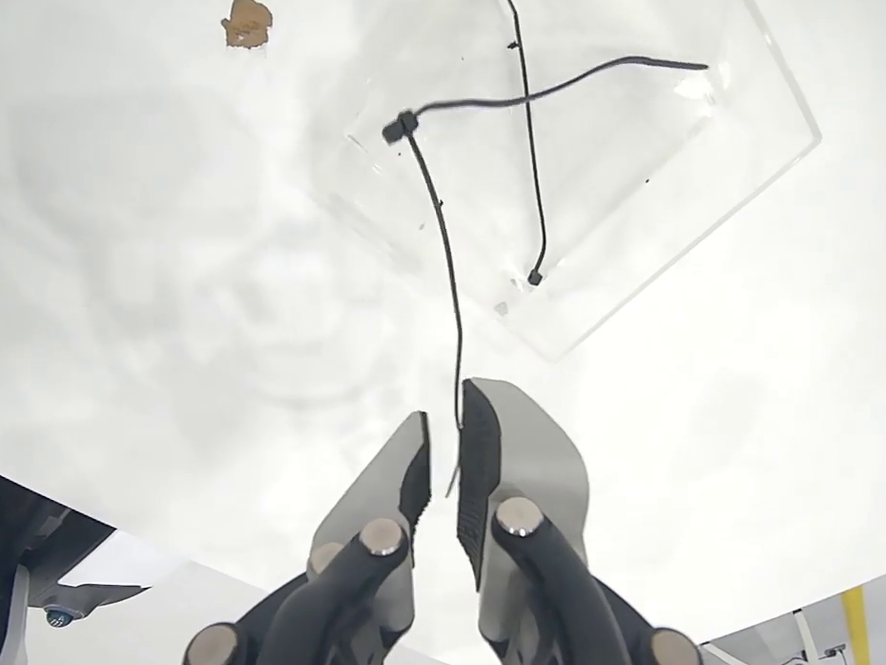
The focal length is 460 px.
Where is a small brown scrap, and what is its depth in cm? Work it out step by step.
Pixel: (250, 26)
Edge pixels: (221, 20), (272, 26)
Size in pixels = sqrt((272 - 221)^2 + (26 - 20)^2) = 51 px
True size ≈ 1.3 cm
Depth = focal length * true size / size in pixels = 460 * 1.3 / 51 = 11.7 cm
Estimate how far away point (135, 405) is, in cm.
19.8
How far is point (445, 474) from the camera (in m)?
0.248
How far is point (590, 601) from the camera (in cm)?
6.9
